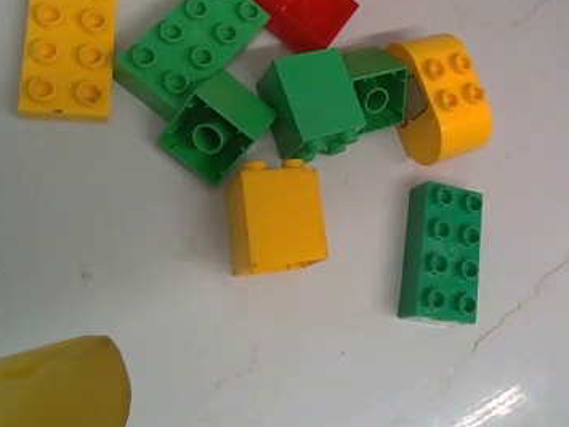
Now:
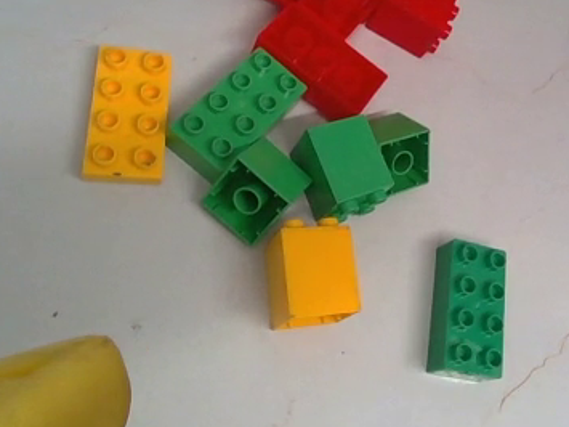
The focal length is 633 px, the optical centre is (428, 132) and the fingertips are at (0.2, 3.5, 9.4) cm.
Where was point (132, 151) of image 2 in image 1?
[74, 86]
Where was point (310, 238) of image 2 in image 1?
[272, 182]
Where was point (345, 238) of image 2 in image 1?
[311, 181]
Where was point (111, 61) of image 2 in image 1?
out of view
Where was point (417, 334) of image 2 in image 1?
[388, 280]
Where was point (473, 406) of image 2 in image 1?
[445, 351]
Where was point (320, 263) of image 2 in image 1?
[284, 208]
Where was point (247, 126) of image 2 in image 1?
[204, 58]
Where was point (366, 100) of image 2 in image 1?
[335, 31]
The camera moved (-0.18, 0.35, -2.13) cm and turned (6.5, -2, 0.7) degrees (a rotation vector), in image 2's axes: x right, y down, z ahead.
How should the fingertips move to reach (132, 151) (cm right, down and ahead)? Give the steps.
In image 1: (74, 86)
Lens distortion: small
Corrected for the turn = (74, 86) rotated by (-6.5, 2, -0.7) degrees = (103, 162)
Parallax in x = 103 - 132 = -29 px
Pixels from centre = 103 - 428 = -325 px
Depth = (focal length × move right - pixels from centre × move ahead) / parallax = (633 × (-0.18) - (-325) × (-2.13)) / (-29) = (-113.94 - 692.25) / (-29) = -806.19 / (-29) = 27.8 cm
Right of the camera = (x - centre x) × depth / focal length = (132 - 428) × 27.8 / 633 = -13.0 cm
Down from the camera = (y - centre y) × depth / focal length = (151 - 132) × 27.8 / 633 = 0.8 cm
From the fingertips = (right, down, depth) - fingertips = (-13.0, 0.8, 27.8) - (0.2, 3.5, 9.4) = (-13.2, -2.7, 18.4) cm
If I closed now, would that point be between the fingertips? no
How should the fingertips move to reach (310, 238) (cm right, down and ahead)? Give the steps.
In image 1: (272, 182)
Lens distortion: small
Corrected for the turn = (272, 182) rotated by (-6.5, 2, -0.7) degrees = (294, 256)
Parallax in y = 256 - 238 = 18 px
Pixels from centre = 256 - 132 = 124 px
Depth = (focal length × move down - pixels from centre × move ahead) / parallax = (633 × 0.35 - 124 × (-2.13)) / 18 = (221.55 - (-264.12)) / 18 = 485.67 / 18 = 27.0 cm
Right of the camera = (x - centre x) × depth / focal length = (310 - 428) × 27.0 / 633 = -5.0 cm
Down from the camera = (y - centre y) × depth / focal length = (238 - 132) × 27.0 / 633 = 4.5 cm
From the fingertips = (right, down, depth) - fingertips = (-5.0, 4.5, 27.0) - (0.2, 3.5, 9.4) = (-5.2, 1.0, 17.6) cm
If I closed now, would that point be between the fingertips? no
